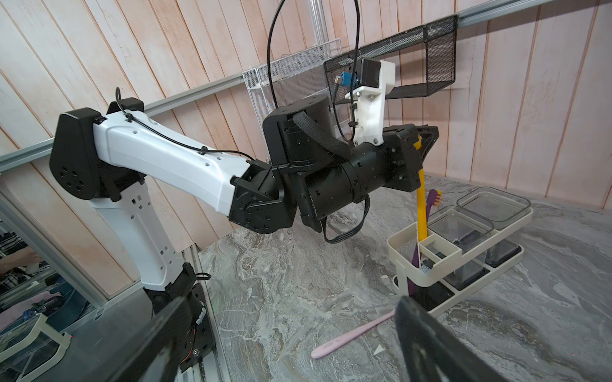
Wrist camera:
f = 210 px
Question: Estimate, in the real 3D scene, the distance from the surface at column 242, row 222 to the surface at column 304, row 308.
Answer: 27.5cm

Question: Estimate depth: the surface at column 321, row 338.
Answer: 39.1cm

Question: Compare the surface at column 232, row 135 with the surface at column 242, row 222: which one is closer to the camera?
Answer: the surface at column 242, row 222

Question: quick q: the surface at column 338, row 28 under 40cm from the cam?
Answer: no

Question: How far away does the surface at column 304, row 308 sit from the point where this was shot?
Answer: 44.9cm

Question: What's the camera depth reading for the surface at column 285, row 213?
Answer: 25.2cm

